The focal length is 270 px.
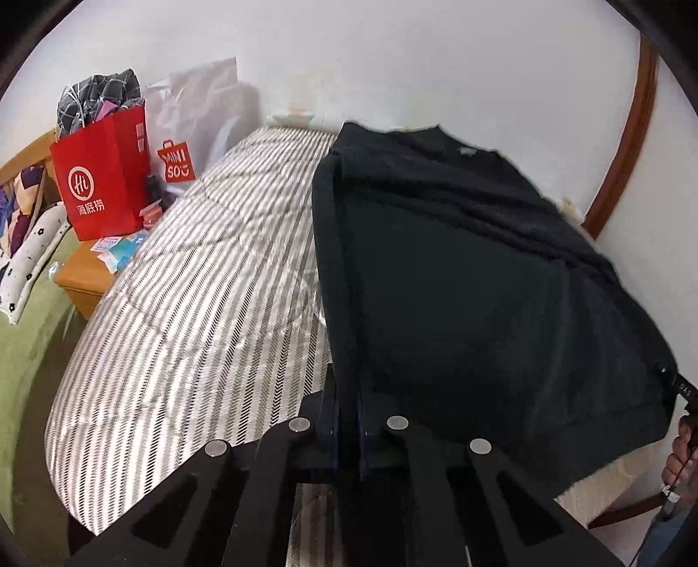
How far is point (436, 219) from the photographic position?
0.27m

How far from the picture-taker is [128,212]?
1.273 ft

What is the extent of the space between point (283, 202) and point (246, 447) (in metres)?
0.25

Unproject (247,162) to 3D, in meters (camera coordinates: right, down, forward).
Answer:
(-0.141, -0.199, 0.324)

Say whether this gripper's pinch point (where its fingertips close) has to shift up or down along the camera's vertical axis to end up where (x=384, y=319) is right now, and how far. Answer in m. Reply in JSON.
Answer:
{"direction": "up", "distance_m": 0.024}

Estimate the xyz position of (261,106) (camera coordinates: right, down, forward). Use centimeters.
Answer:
(-18.7, -43.4, 45.2)

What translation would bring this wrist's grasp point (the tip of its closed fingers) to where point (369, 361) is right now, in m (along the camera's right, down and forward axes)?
(0.014, -0.001, 0.020)

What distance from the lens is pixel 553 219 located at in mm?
337

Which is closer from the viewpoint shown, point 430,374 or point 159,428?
point 159,428

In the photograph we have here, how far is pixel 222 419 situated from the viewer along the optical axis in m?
0.12

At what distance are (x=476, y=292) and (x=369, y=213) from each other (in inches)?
4.85

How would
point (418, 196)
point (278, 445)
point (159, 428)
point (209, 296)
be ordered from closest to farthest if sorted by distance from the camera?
point (278, 445), point (159, 428), point (209, 296), point (418, 196)

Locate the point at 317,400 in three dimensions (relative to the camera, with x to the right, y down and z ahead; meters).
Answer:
(-0.011, 0.036, 0.092)

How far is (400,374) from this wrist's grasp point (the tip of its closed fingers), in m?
0.04

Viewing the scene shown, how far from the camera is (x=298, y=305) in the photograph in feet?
0.59

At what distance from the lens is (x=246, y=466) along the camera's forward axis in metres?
0.06

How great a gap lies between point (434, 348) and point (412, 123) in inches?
21.07

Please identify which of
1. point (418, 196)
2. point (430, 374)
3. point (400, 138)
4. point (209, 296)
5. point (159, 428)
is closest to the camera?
point (159, 428)

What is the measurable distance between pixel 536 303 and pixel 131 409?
1.053 ft

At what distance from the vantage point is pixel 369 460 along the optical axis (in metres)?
0.07

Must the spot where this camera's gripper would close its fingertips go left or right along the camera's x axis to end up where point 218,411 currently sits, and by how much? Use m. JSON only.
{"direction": "left", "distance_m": 0.068}

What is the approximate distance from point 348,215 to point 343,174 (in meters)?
0.06

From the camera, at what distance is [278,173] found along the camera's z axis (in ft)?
1.02

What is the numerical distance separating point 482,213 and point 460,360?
21.8 cm

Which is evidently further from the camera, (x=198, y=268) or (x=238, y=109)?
(x=238, y=109)

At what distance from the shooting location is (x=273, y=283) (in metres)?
0.19

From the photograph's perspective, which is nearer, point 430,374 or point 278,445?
point 278,445
